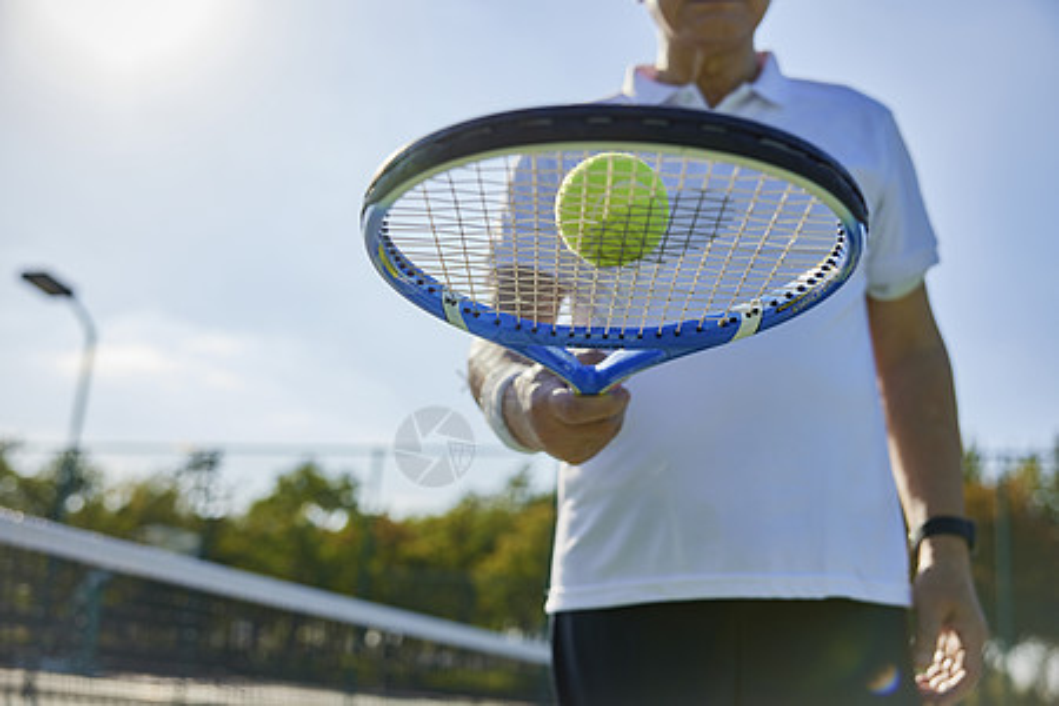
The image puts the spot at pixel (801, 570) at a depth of 107.3 cm.
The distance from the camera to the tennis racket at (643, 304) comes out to 100.3 cm.
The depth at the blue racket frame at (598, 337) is 99.6 cm.
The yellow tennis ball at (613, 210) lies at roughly 94.2 cm from the camera.
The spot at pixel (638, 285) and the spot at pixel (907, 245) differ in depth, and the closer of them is the spot at pixel (638, 285).
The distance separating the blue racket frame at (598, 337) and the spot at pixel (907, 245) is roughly 27.4 cm.
